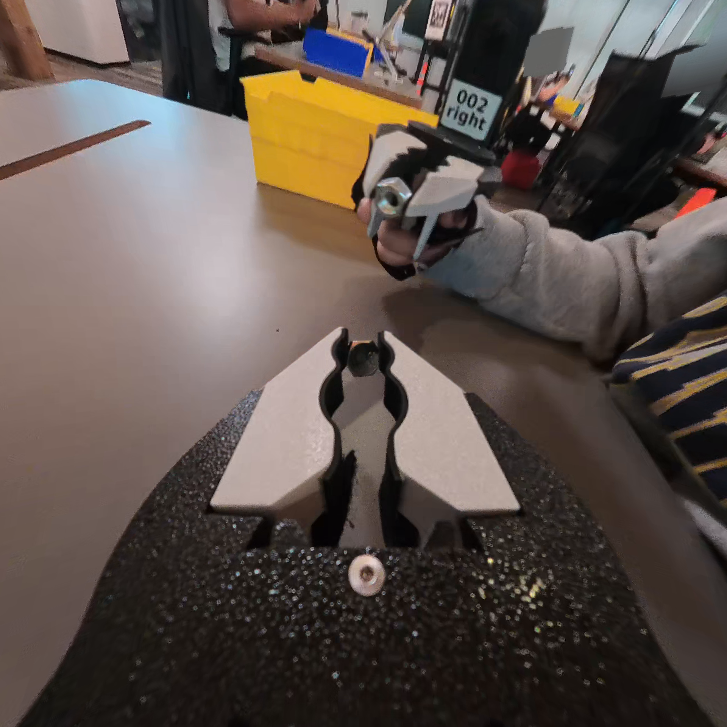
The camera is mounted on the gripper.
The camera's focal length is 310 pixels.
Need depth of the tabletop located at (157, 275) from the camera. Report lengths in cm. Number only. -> 24.6
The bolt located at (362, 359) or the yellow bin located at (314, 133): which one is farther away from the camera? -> yellow bin
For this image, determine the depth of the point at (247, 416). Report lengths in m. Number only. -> 0.086
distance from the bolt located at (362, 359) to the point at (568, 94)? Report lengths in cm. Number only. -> 646.0
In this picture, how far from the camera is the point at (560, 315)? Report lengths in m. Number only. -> 0.300
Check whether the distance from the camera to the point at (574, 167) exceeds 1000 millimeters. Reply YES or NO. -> YES
